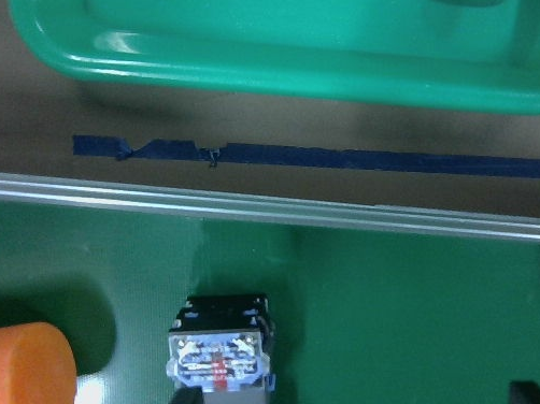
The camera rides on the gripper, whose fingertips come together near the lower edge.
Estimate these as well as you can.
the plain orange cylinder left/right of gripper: left
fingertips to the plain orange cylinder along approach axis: 2.0 centimetres
